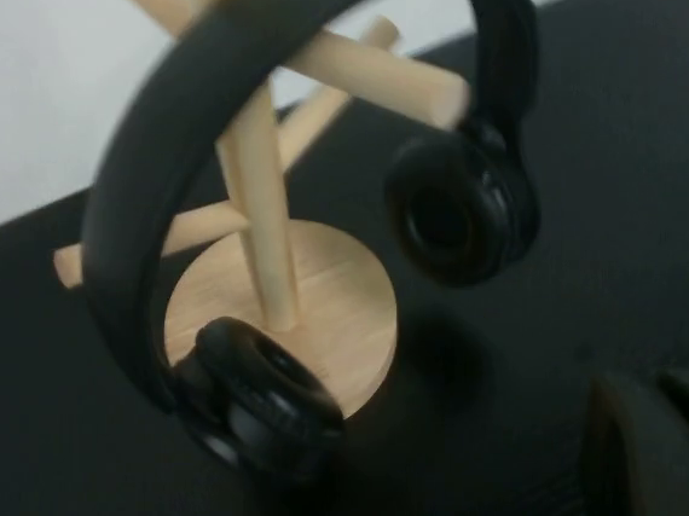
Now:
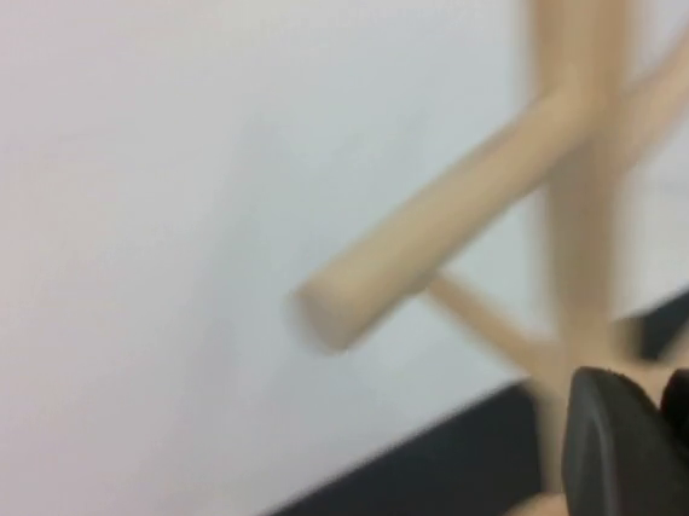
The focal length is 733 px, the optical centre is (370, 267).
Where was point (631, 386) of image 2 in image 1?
on the gripper
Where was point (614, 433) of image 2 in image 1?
on the gripper
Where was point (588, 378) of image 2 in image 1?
on the gripper
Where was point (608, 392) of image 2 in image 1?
on the gripper
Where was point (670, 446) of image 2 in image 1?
on the gripper
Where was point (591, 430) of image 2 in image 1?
on the gripper
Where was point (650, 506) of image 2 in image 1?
on the gripper
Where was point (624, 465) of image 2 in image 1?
on the gripper
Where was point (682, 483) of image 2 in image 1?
on the gripper
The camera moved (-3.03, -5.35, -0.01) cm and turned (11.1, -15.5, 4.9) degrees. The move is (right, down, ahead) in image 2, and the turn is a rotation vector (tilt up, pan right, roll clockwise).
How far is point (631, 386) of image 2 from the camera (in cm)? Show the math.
Same point in image 1: it moves with the camera, so can't triangulate
Depth by eye ≈ 10.7 cm
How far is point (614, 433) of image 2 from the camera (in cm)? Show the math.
Same point in image 1: it moves with the camera, so can't triangulate
Depth by eye ≈ 9.1 cm
